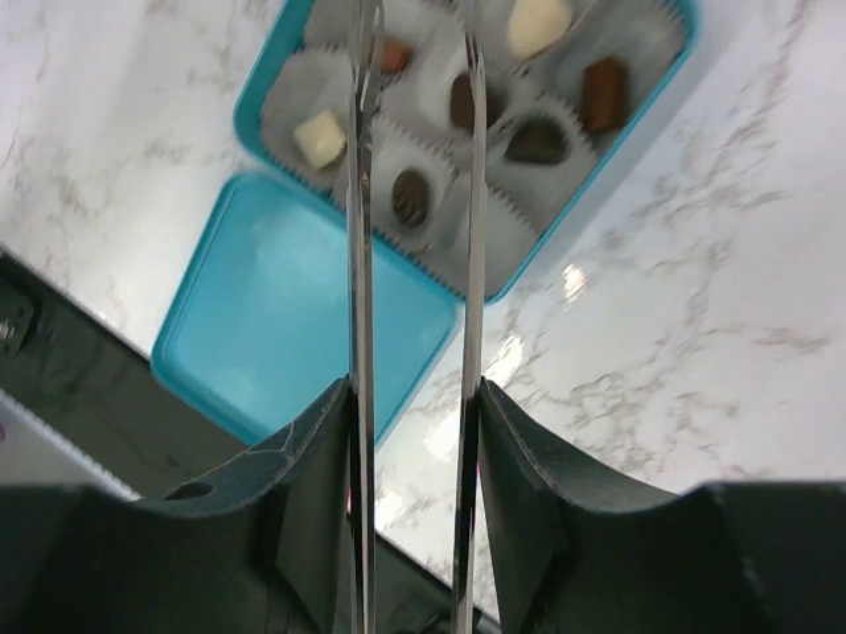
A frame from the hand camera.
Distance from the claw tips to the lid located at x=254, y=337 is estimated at 27.0 centimeters.
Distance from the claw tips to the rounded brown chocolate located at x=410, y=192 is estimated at 19.9 centimeters.
